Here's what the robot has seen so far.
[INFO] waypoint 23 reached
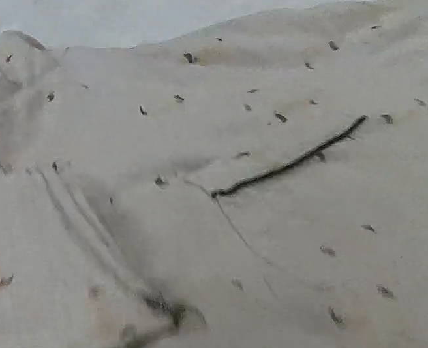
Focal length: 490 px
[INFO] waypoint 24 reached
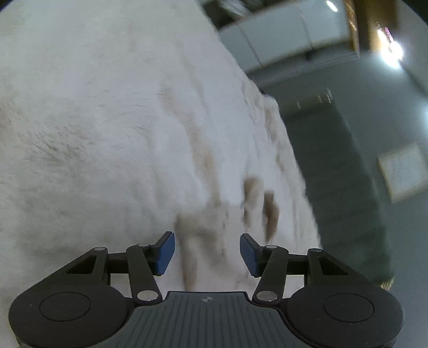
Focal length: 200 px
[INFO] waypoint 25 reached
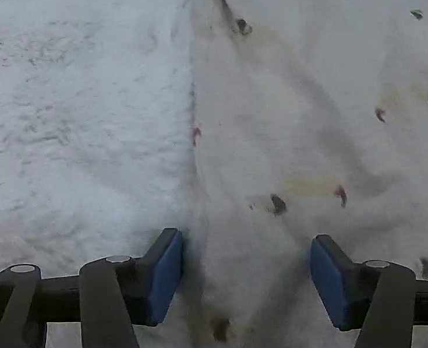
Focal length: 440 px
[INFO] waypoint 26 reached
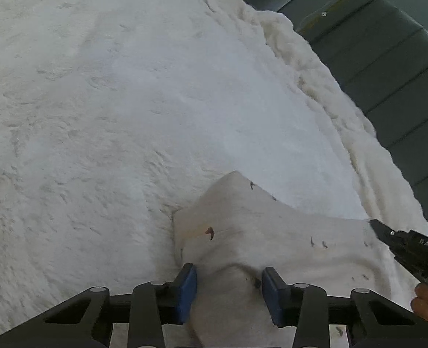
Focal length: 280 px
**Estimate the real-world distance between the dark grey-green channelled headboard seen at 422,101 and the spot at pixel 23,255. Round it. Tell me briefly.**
Roughly 49 inches.

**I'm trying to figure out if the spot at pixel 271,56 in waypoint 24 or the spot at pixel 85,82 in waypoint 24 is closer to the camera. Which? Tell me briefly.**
The spot at pixel 85,82 in waypoint 24, it seems.

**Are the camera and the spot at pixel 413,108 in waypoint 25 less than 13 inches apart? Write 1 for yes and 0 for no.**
1

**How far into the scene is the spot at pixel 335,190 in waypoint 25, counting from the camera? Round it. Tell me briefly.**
Roughly 6 inches.

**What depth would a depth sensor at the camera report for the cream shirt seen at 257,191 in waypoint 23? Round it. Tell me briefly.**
I'd say 9 inches.

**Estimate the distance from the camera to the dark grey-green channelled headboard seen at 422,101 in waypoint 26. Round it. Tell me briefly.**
It's roughly 34 inches from the lens.

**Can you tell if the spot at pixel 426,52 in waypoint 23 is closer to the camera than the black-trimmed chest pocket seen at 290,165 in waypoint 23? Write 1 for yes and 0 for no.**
0

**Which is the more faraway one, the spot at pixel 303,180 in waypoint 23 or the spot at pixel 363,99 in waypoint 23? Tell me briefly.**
It's the spot at pixel 363,99 in waypoint 23.

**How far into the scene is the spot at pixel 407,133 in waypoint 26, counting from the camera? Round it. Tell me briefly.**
Maybe 36 inches.

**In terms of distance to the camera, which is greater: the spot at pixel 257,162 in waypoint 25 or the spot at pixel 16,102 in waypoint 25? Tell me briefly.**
Looks like the spot at pixel 16,102 in waypoint 25.

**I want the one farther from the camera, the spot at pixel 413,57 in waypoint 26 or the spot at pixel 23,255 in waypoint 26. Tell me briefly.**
The spot at pixel 413,57 in waypoint 26 is further.

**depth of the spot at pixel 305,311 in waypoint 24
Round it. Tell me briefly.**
2 inches from the camera.

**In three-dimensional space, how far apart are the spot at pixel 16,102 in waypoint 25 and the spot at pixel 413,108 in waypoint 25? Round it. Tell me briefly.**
Somewhere around 7 inches.

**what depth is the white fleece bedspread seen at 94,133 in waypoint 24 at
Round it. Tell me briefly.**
That's 6 inches.

